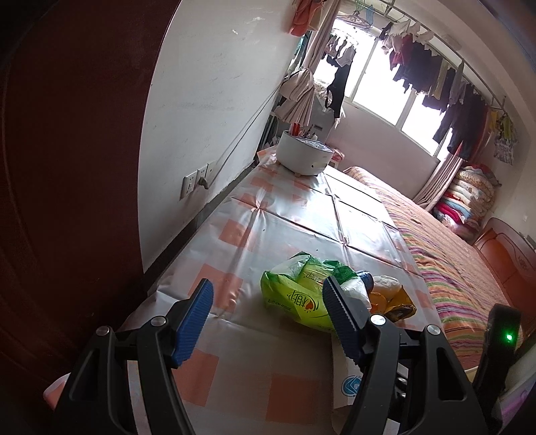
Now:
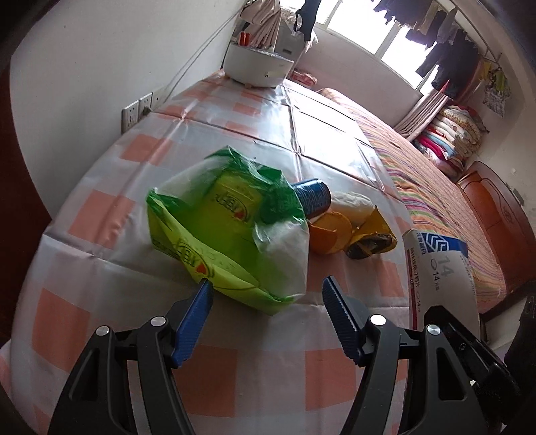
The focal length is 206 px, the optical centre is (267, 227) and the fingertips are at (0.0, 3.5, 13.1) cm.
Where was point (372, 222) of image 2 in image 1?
[399, 297]
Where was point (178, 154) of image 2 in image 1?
[264, 243]
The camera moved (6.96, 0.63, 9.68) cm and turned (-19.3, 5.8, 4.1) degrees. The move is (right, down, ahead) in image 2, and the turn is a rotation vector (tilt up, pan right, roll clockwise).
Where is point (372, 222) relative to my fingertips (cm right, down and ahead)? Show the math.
Same point in image 1: (399, 297)
Lens distortion: too large to triangulate
Depth ≈ 24.1 cm
Right of the camera ≈ 13.5 cm
Down from the camera ≈ -0.6 cm
Offset = (right, down, depth) - fingertips = (13.5, -0.6, 24.1) - (0.0, 3.5, 13.1) = (13.5, -4.1, 11.0) cm
Is that point where the fingertips would close? no
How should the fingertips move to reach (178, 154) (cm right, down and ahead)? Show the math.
Same point in image 1: (264, 243)
Lens distortion: too large to triangulate
Depth ≈ 22.6 cm
Right of the camera ≈ -11.1 cm
Down from the camera ≈ -9.1 cm
Offset = (right, down, depth) - fingertips = (-11.1, -9.1, 22.6) - (0.0, 3.5, 13.1) = (-11.1, -12.6, 9.5) cm
Is that point where the fingertips would close? no
